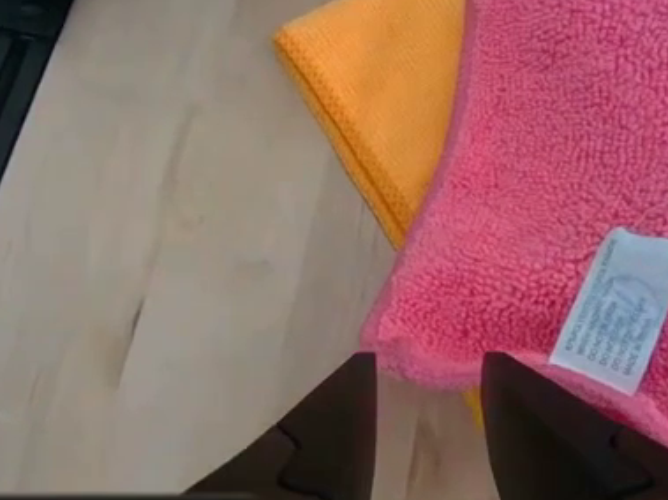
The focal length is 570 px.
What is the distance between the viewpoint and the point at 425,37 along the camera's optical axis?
0.686 ft

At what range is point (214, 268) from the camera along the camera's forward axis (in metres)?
0.190

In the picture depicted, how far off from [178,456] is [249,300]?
0.052 meters

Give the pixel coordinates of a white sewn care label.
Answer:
(621, 310)

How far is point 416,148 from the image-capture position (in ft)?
0.651

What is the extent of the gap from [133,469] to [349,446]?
0.418ft

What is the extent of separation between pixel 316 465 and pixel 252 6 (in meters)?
0.199

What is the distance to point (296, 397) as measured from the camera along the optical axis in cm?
17.8

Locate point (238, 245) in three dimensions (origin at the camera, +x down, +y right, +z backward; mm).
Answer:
(-1, -31, -193)

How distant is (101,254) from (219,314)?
44mm

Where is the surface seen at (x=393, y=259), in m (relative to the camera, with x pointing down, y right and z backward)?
(0.003, 0.021, -0.192)

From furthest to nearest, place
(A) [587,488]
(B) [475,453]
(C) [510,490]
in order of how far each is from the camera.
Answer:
(B) [475,453], (C) [510,490], (A) [587,488]

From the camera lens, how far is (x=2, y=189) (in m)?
0.199

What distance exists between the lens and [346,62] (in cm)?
20.8

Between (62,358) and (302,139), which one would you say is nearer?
(62,358)

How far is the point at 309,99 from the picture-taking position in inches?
8.19

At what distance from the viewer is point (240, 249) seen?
193mm

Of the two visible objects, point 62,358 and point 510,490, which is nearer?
point 510,490
